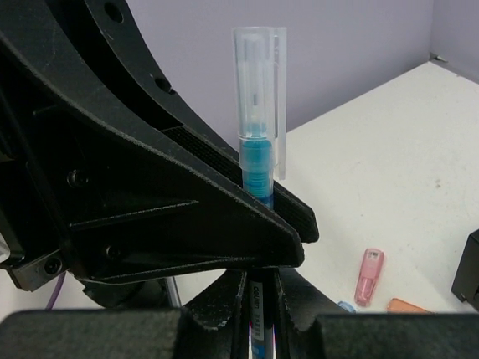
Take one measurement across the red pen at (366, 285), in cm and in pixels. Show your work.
True span ≈ 8.5 cm
Opposite edges: (362, 306), (375, 249)
Apparent span = √((375 - 362)² + (306 - 249)²) = 58 px
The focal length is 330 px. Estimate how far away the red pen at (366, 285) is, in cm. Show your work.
Distance from the camera = focal length · true span / apparent span = 330 · 8.5 / 58 = 48.4 cm
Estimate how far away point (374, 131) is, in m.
0.655
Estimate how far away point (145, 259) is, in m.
0.120
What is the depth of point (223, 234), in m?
0.105
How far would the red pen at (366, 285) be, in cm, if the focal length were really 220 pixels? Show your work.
Distance from the camera = focal length · true span / apparent span = 220 · 8.5 / 58 = 32.2 cm
